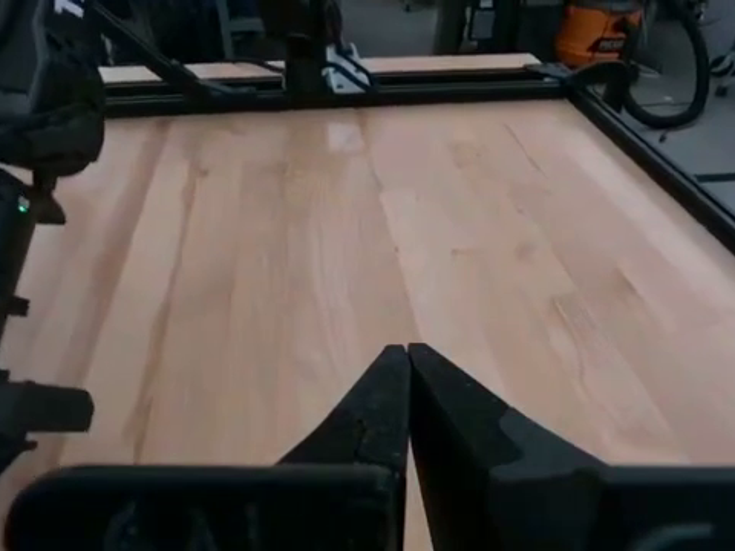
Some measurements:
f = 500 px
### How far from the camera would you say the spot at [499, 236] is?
About 458 mm

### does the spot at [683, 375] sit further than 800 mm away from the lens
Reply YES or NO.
NO

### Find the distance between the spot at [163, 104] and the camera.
About 621 mm

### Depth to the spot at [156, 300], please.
About 386 mm

